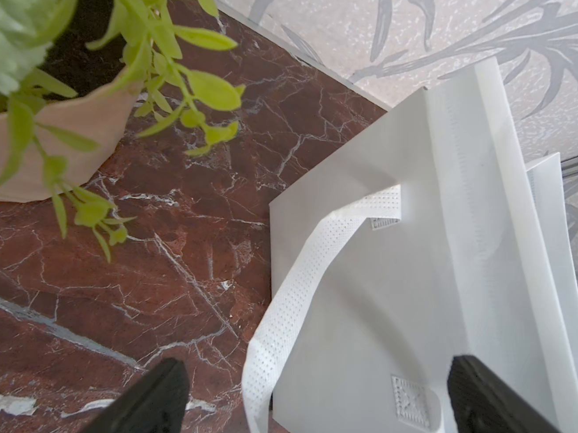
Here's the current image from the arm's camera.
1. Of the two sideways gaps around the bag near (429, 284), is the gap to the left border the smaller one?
no
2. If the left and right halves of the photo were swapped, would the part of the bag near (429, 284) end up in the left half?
yes
